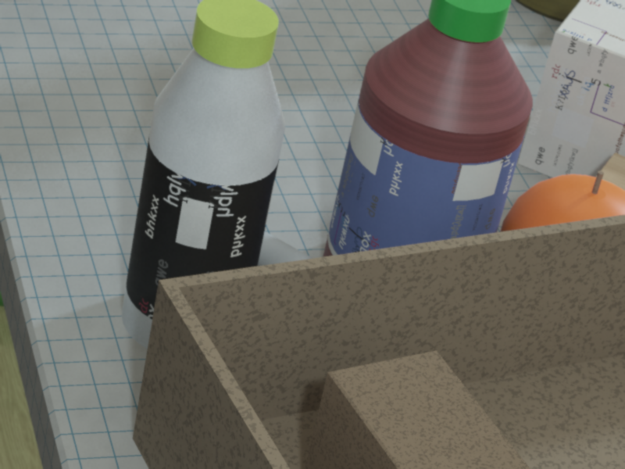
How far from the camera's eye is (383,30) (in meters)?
1.027

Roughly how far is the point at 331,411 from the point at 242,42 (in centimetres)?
13.5

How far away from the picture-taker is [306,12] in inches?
40.49

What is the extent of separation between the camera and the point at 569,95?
91.6 centimetres

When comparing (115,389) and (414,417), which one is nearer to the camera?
(414,417)

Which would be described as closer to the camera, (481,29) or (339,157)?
(481,29)

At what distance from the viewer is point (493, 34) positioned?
77.4 centimetres

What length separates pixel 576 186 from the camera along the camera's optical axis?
0.828 meters

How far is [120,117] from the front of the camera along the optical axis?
3.014ft

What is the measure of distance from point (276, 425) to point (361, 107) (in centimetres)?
13.3

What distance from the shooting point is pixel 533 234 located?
0.767 metres

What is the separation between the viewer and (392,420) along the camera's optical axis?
0.689 m

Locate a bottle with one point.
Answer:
(433,134)

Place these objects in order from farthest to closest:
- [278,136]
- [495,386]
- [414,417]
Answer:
1. [495,386]
2. [278,136]
3. [414,417]

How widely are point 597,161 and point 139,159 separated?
0.695ft

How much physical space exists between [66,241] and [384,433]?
209 millimetres

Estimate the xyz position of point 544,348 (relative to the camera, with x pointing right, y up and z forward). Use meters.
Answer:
(0.094, -0.046, 0.810)

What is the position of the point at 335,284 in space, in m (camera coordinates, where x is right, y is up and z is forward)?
(0.008, -0.018, 0.734)
